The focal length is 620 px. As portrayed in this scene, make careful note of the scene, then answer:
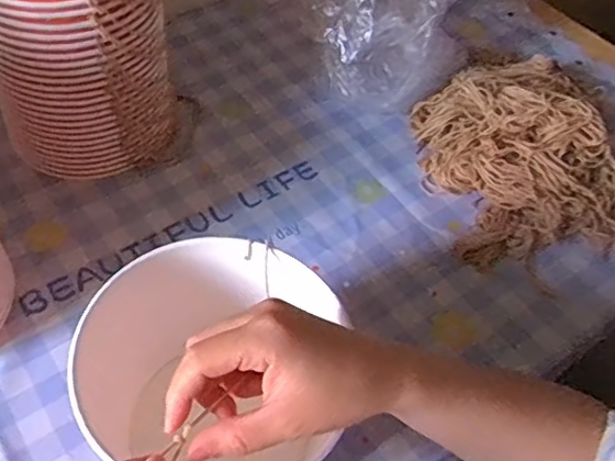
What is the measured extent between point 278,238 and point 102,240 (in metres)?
0.162

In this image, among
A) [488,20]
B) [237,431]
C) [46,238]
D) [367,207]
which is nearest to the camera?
[237,431]

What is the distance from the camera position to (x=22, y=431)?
0.450 m

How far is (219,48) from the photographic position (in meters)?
0.748

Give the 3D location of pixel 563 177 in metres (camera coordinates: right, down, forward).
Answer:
(0.243, -0.051, 0.608)

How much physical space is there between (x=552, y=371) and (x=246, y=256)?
29.5cm

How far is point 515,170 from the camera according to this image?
0.610m

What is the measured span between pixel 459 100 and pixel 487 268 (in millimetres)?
177

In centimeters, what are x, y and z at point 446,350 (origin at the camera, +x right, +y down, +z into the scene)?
(11.6, 10.1, 53.5)

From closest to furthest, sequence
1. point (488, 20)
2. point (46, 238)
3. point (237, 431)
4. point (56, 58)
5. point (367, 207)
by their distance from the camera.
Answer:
point (237, 431) → point (56, 58) → point (46, 238) → point (367, 207) → point (488, 20)

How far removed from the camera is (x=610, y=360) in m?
0.563

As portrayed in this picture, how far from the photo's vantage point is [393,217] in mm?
610

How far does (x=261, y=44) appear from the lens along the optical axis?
75.3cm

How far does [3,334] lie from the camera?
1.611 feet

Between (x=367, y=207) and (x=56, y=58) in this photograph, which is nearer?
(x=56, y=58)

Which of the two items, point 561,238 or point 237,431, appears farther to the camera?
point 561,238

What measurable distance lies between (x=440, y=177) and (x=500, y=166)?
0.187 feet

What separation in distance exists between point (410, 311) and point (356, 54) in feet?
0.822

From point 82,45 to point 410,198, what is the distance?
13.31 inches

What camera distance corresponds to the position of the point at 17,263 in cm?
53.1

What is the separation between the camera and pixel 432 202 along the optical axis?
62.6 centimetres

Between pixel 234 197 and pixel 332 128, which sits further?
pixel 332 128

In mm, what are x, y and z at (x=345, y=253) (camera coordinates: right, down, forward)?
(35, 21, 581)
